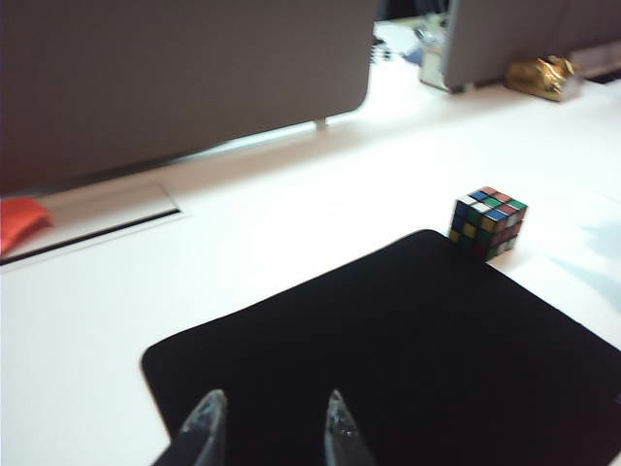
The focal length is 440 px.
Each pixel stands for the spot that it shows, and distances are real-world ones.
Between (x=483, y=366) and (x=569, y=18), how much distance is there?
1024 millimetres

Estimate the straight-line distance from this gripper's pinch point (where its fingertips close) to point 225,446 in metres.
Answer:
0.264

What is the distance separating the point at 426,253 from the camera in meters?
0.513

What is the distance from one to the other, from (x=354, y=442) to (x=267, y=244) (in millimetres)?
454

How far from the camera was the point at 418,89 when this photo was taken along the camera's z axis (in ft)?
3.343

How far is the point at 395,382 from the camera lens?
1.212 feet

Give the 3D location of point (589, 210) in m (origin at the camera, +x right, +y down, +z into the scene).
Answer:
(0.368, -0.033, 0.603)

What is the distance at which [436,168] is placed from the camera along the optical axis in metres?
0.696

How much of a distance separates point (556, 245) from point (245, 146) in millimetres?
494

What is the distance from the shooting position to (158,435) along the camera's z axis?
1.093 feet

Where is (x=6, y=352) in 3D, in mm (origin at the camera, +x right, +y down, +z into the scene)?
(-278, 106, 392)

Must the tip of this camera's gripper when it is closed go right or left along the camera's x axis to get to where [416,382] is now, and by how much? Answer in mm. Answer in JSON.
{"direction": "right", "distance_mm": 91}

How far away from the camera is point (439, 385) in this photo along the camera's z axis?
14.50 inches

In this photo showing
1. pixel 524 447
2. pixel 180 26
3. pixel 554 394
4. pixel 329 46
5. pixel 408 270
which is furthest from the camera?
pixel 329 46

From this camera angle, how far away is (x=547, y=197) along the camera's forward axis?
0.629 meters

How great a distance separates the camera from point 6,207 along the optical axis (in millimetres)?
543

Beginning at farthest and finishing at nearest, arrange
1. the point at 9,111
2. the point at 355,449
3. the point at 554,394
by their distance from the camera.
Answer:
the point at 9,111 > the point at 554,394 > the point at 355,449

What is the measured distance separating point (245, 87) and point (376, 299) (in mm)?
410

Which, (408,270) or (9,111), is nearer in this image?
(408,270)

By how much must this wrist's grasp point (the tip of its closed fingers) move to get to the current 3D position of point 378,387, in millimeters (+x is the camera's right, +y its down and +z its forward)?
(59, 89, 271)

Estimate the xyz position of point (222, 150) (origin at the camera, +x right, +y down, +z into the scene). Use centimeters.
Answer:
(-16.1, -13.9, 73.8)

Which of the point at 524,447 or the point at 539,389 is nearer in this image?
the point at 524,447

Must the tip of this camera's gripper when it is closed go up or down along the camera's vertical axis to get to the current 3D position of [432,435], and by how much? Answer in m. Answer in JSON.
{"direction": "down", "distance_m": 0.114}

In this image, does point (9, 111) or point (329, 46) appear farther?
point (329, 46)

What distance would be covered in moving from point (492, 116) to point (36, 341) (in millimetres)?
836

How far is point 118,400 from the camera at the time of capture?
356 millimetres

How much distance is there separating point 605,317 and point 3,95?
0.700m
